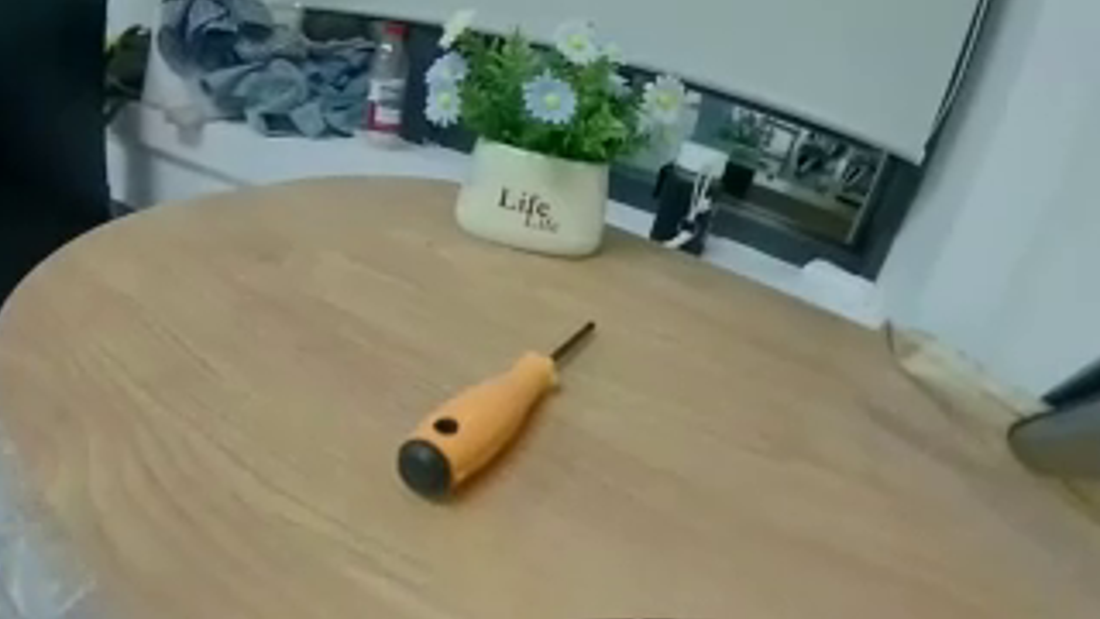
> Depth estimate for the white flower pot near (520, 201), please.
around 387 mm
> Estimate the white flower pot near (520, 201)'s real width, not how big it looks in the image.
around 69 mm
> How far does the screwdriver near (479, 421) lie from the point of view of this shot?
around 184 mm
